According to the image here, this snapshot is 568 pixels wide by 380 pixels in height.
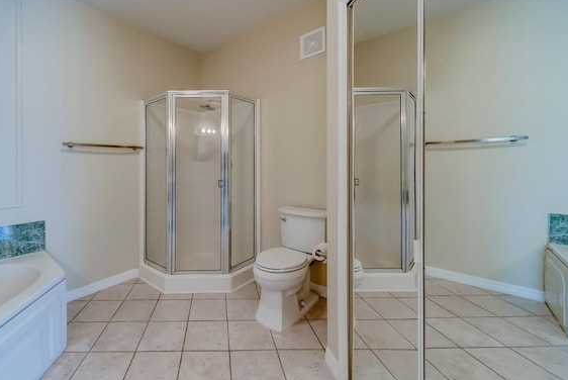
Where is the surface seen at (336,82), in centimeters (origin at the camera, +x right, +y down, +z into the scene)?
(26, -55, 132)

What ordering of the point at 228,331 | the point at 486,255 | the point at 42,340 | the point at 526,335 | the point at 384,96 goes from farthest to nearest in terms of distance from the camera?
the point at 228,331, the point at 42,340, the point at 384,96, the point at 486,255, the point at 526,335

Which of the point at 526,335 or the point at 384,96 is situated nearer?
the point at 526,335

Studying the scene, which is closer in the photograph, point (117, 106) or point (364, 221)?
point (364, 221)

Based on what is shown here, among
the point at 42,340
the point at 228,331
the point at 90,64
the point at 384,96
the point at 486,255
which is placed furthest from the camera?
the point at 90,64

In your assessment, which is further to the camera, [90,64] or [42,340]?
[90,64]

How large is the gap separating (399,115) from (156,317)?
209 cm

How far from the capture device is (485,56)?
693mm

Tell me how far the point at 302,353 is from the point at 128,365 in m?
0.99

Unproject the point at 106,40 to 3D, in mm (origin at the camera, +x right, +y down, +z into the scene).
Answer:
(-1633, -1371, 2427)

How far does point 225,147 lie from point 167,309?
149cm

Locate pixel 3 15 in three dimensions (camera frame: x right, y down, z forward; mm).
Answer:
(-1946, -1208, 1837)

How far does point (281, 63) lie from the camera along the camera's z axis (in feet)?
8.17

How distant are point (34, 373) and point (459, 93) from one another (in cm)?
220

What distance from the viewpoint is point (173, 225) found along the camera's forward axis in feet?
8.17

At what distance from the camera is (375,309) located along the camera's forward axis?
1088 mm

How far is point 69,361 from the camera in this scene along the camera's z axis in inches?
58.5

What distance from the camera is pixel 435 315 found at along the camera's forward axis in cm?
78

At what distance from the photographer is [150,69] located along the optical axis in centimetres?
276

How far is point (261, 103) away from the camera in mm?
2671

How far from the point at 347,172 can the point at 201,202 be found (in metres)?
1.88

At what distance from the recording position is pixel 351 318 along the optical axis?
1.24 meters

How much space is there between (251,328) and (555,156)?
1819mm
